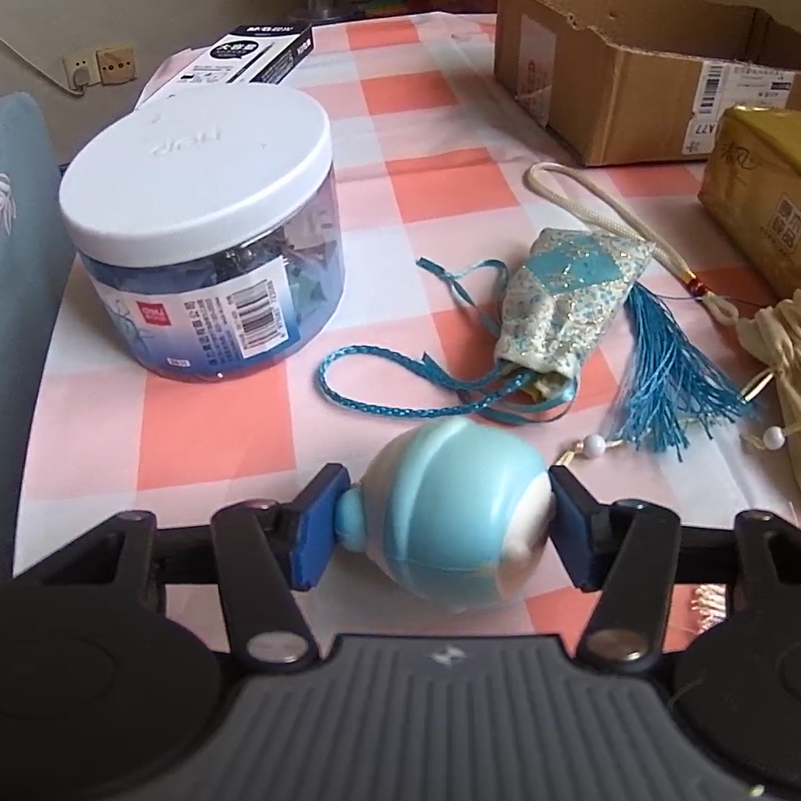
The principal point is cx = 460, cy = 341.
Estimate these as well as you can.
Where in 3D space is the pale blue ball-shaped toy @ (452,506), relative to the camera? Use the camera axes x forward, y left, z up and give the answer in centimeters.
(11.7, -0.1, -3.4)
